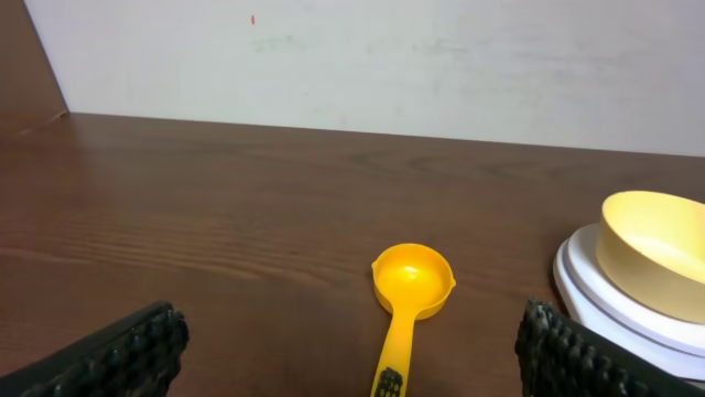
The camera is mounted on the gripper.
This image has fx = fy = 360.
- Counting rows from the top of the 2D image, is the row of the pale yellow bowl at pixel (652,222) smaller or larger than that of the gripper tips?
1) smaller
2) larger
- 1
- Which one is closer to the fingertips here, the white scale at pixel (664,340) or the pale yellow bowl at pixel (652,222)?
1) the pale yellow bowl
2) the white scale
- 2
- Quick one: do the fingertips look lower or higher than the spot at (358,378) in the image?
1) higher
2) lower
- 1
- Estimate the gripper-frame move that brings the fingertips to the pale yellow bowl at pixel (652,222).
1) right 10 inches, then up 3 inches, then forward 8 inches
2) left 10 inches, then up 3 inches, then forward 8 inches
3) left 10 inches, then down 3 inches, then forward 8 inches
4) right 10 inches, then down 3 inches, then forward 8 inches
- 4
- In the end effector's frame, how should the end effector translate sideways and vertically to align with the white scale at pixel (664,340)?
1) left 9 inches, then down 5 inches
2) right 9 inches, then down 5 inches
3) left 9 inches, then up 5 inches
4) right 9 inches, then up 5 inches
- 2
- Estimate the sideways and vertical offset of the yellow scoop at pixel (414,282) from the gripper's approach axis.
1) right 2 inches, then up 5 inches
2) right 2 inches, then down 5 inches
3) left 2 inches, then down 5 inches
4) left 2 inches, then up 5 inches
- 2
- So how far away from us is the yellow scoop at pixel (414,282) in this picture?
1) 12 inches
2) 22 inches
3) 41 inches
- 1
